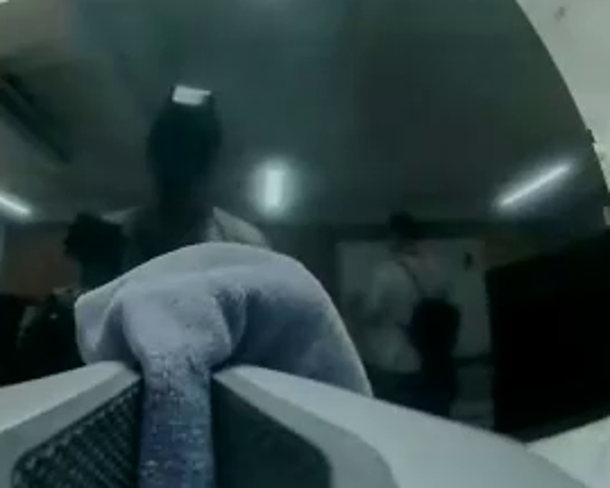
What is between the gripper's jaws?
a bluish-grey cloth
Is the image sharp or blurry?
blurry and dim
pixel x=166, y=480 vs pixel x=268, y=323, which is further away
pixel x=268, y=323
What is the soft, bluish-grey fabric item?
towel
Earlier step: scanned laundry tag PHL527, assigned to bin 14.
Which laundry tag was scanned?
PHL527
